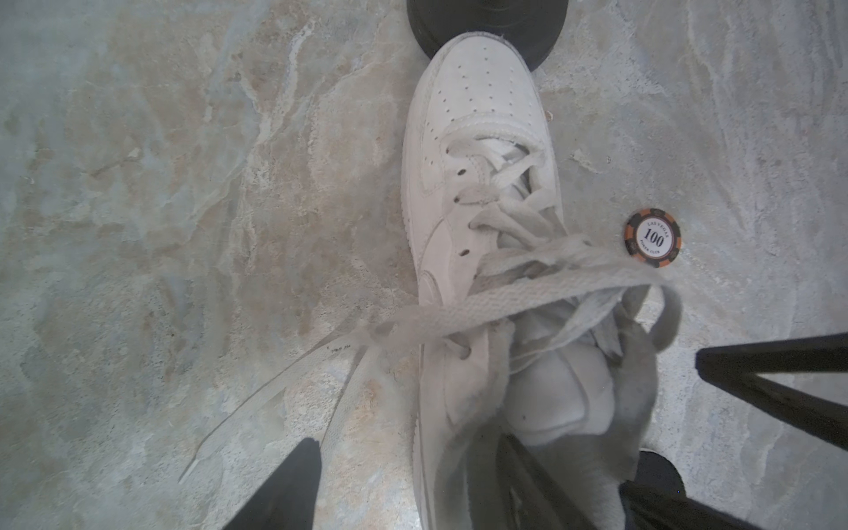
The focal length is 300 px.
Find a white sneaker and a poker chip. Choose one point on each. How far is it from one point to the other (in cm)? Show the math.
White sneaker: at (466, 234), depth ≈ 12.5 cm
Poker chip: at (652, 230), depth ≈ 20.4 cm
Gap in the image plane ≈ 14.3 cm
Depth gap = 20.4 - 12.5 = 7.9 cm
Total distance = √(gap in the image plane² + depth gap²) = √(14.3² + 7.9²) = 16.3 cm
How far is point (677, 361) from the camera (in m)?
0.199
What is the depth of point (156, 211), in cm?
18.1
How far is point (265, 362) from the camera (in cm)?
18.0
